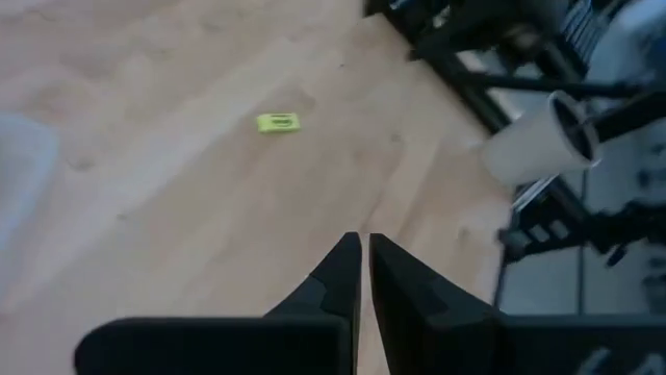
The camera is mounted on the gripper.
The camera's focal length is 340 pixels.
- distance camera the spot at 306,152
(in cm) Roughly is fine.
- About 40 cm.
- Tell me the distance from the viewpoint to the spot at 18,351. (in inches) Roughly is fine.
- About 9 in.
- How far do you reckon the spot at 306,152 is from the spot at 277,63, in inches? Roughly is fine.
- About 5 in.
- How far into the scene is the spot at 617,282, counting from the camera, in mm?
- About 2786 mm.
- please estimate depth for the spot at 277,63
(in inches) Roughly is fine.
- About 17 in.
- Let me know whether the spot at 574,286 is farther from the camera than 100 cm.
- Yes.
